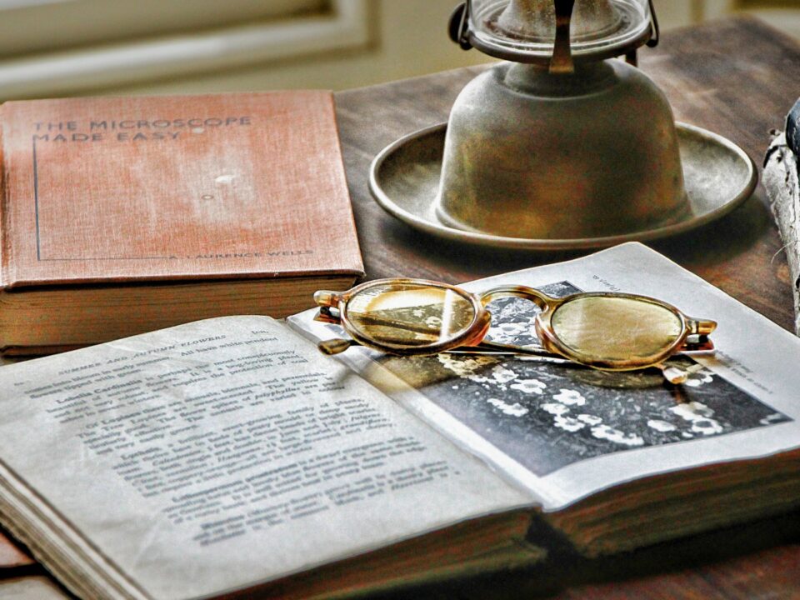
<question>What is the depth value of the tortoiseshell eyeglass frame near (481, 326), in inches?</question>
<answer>23.2 in</answer>
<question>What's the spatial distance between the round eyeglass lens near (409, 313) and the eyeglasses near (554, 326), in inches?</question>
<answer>2.0 in</answer>
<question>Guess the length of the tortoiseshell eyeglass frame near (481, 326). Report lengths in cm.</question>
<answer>12.9 cm</answer>
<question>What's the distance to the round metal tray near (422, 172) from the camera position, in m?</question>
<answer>0.758 m</answer>
